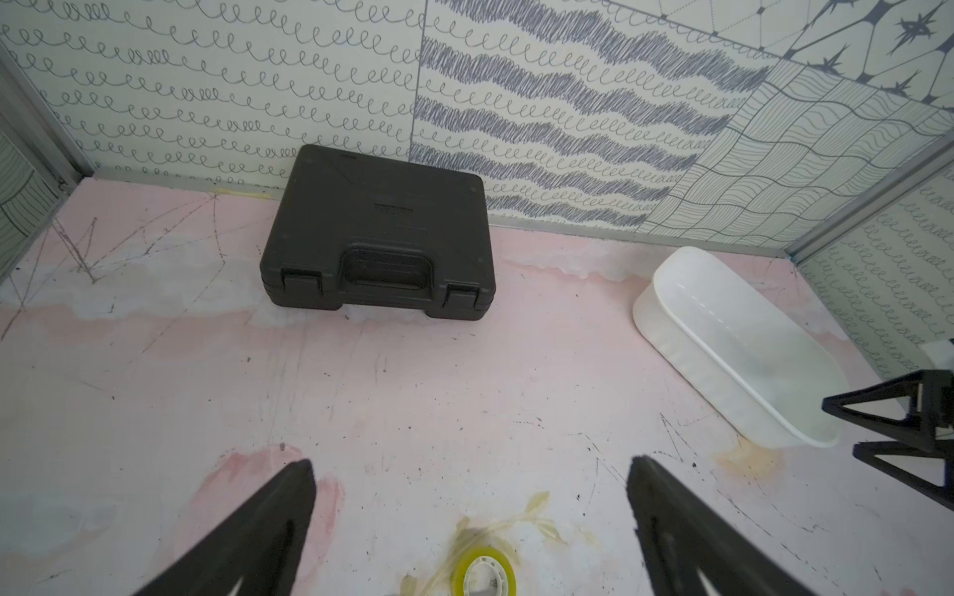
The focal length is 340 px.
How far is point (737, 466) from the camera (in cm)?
37.9
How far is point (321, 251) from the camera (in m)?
0.326
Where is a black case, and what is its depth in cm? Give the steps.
Pixel: (379, 237)
Edge pixels: (273, 224), (489, 240)
Size in the image = sqrt((489 - 273)^2 + (240 - 224)^2) = 217 px
Real size: about 22.4 cm
Distance from the camera = focal length * real size / size in the image = 340 * 22.4 / 217 = 35.1 cm
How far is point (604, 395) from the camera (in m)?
0.388
